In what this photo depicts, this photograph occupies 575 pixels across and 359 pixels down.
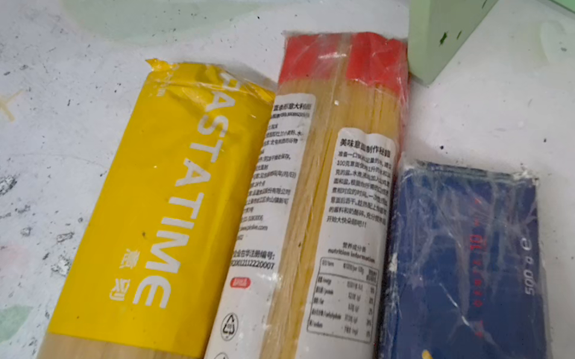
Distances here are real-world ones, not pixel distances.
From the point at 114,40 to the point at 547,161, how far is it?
300 millimetres

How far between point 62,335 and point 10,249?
87 mm

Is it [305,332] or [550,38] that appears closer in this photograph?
[305,332]

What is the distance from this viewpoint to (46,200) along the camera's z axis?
0.27 meters

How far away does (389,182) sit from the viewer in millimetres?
200

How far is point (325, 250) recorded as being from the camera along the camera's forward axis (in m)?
0.18

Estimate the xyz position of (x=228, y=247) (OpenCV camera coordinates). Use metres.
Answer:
(-0.027, 0.031, 0.211)

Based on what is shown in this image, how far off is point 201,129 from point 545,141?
0.20m

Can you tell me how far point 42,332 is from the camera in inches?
9.45

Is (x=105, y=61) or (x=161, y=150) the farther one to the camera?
(x=105, y=61)

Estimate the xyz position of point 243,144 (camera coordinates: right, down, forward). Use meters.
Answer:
(-0.022, -0.018, 0.228)

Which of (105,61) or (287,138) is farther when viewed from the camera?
(105,61)

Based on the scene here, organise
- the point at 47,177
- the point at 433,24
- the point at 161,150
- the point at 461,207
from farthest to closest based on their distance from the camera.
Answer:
the point at 47,177 → the point at 161,150 → the point at 433,24 → the point at 461,207

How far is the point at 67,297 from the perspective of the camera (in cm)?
21.3

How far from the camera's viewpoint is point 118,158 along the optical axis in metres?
0.24

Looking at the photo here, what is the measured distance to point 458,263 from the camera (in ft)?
0.54

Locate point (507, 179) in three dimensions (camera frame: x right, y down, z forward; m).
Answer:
(0.105, 0.001, 0.178)

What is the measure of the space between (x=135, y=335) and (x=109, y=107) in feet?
0.50

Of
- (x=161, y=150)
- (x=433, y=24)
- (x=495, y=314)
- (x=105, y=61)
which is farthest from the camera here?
(x=105, y=61)

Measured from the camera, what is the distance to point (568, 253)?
0.622ft

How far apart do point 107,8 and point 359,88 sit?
0.22 metres

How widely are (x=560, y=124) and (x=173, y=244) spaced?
0.726ft

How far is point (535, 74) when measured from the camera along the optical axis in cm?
23.1
